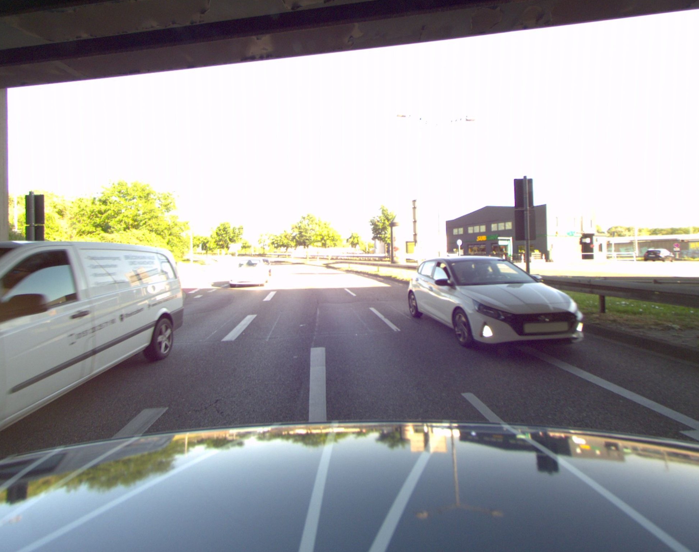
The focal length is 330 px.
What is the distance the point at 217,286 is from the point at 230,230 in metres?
36.5

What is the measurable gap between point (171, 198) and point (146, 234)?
12.9m

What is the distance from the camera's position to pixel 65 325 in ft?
10.8

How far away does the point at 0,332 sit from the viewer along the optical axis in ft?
8.26

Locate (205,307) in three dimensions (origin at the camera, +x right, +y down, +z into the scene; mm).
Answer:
(-5415, 1138, 11772)

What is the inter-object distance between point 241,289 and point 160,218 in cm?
4137

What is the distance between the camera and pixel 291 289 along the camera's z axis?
17.0 m

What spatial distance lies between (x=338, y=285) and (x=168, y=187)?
175 feet

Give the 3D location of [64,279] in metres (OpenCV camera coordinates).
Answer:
(-3.12, 0.04, 3.37)

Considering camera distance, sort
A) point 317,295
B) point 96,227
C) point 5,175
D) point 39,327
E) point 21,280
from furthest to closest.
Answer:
point 96,227 → point 317,295 → point 5,175 → point 21,280 → point 39,327

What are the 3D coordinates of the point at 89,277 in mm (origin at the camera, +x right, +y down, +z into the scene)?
(-3154, 12, 3742)

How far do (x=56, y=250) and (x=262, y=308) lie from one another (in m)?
10.8

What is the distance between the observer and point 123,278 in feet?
14.4

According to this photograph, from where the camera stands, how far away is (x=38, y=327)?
284 cm

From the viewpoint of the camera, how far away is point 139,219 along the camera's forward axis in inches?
1991

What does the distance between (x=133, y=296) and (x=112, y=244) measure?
146 ft

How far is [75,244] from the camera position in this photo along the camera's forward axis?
38.4m

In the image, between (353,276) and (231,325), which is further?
(353,276)

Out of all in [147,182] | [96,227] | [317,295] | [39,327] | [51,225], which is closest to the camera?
[39,327]

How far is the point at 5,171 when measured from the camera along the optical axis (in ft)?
25.6

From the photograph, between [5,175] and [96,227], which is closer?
[5,175]

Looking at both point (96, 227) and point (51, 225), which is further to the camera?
point (96, 227)

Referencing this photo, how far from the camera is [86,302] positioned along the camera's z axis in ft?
12.0
